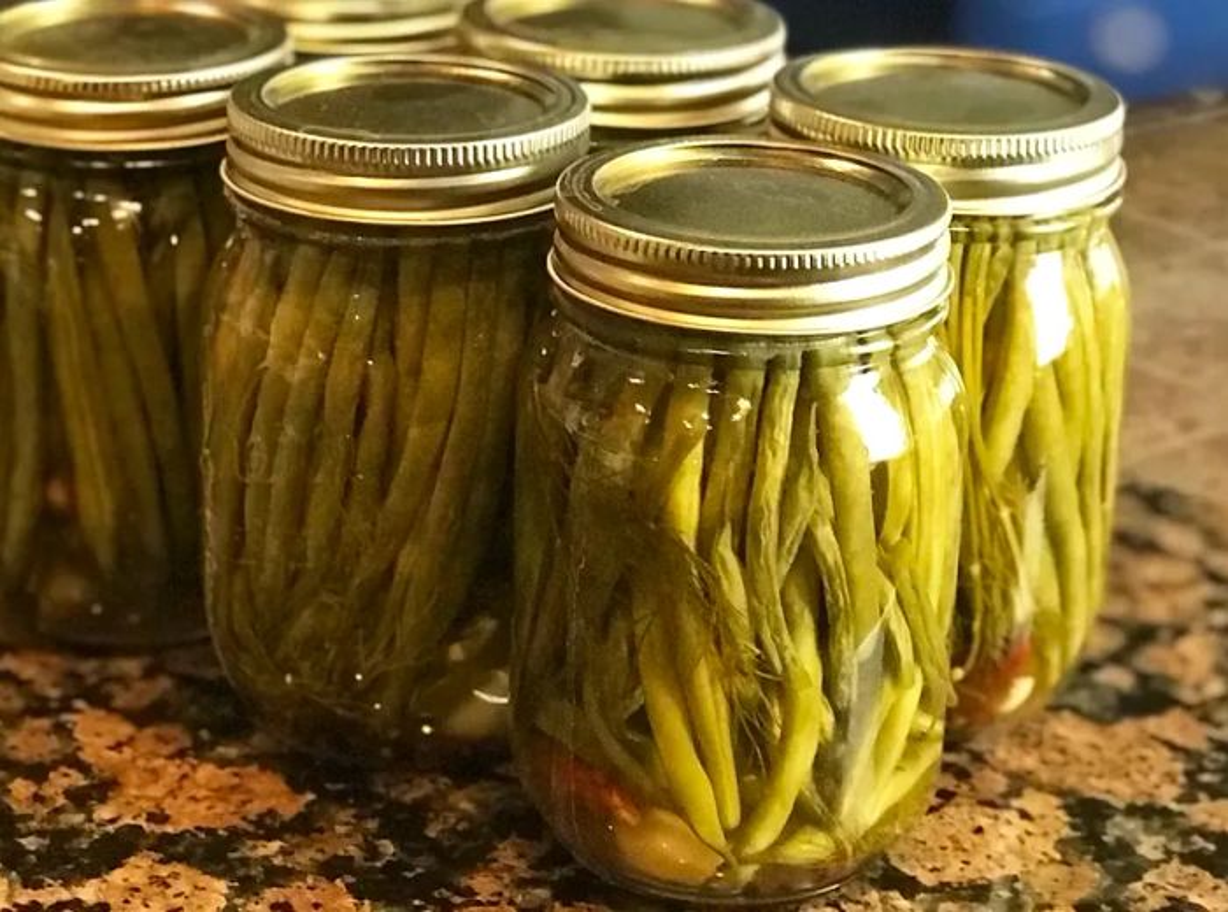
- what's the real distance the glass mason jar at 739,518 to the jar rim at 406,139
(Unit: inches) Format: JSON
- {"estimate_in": 3.9}
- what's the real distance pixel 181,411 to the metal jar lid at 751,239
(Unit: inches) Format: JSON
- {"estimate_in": 6.6}
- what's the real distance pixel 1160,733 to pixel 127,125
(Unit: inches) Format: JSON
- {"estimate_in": 10.2}
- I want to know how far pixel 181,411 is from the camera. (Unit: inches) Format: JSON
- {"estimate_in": 23.8}
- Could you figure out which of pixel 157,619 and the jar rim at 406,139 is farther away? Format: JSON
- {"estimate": "pixel 157,619"}
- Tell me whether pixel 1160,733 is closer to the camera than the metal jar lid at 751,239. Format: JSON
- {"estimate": false}
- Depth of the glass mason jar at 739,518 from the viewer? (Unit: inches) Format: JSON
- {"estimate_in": 19.8}
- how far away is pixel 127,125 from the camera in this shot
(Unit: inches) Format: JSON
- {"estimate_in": 22.7}
